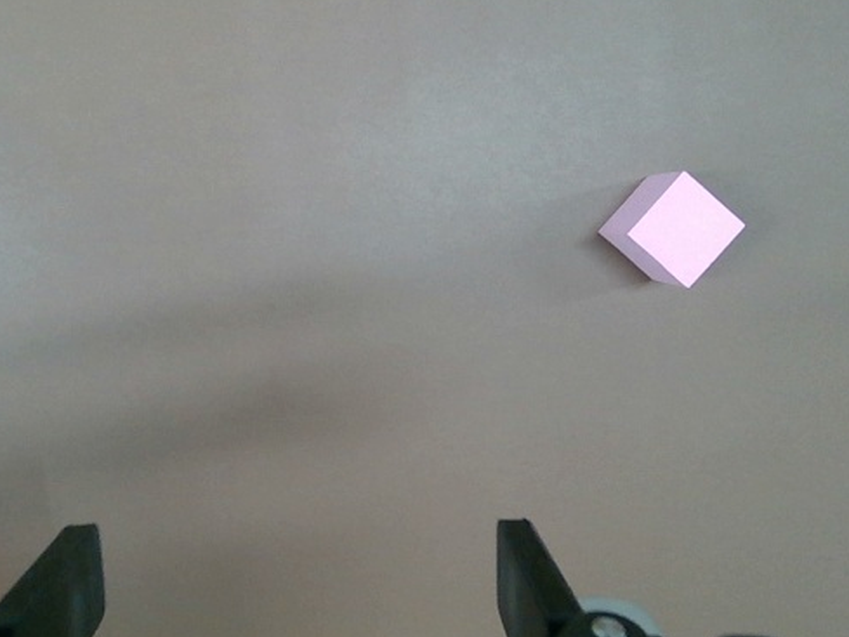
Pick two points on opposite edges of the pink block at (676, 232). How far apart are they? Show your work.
Real size ≈ 7.9 cm
Edges: (632, 193), (711, 263)
Size in the image = √((711 − 632)² + (263 − 193)²) = 106 px
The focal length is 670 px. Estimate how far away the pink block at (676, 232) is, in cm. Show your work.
Depth = focal length × real size ÷ size in the image = 670 × 7.9 ÷ 106 = 49.9 cm
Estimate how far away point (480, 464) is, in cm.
56.6
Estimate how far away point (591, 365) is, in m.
0.551
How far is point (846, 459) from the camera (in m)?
0.548
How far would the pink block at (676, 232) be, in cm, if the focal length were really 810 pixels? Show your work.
Depth = focal length × real size ÷ size in the image = 810 × 7.9 ÷ 106 = 60.4 cm
